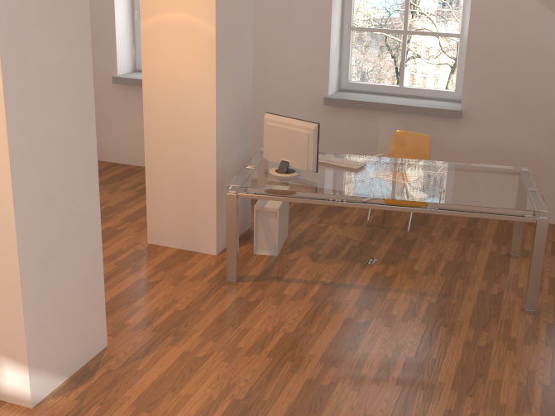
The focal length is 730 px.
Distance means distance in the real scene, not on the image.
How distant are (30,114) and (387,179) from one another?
9.10 feet

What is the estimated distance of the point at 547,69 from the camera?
6386 mm

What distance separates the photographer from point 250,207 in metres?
6.50

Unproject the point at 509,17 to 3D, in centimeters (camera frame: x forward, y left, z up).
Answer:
(637, -205, 169)

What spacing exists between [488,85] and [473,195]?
1.87 metres

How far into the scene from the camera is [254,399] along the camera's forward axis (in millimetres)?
4095

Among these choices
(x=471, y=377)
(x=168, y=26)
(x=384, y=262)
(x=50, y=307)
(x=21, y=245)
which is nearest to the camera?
(x=21, y=245)

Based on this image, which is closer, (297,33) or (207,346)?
(207,346)

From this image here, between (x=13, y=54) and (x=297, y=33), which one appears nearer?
(x=13, y=54)

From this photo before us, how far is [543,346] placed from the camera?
4.67 m

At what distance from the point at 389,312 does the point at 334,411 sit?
1.24 m

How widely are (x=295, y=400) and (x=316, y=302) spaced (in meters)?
1.20

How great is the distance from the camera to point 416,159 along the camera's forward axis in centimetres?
655

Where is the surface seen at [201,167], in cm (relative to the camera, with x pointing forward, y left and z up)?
(576, 59, 32)

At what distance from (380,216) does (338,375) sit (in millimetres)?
2794

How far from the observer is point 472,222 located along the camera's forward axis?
6.80 meters

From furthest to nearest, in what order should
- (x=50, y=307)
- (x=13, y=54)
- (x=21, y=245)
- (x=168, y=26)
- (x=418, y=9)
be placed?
(x=418, y=9), (x=168, y=26), (x=50, y=307), (x=21, y=245), (x=13, y=54)

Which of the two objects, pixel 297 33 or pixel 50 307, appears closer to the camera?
pixel 50 307

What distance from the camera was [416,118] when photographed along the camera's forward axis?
6.96 meters

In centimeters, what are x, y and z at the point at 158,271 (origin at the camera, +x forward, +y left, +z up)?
(565, 90, -48)

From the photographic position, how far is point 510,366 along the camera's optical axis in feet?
14.6

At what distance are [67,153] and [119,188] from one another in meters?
3.62

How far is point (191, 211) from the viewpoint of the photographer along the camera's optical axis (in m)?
5.92
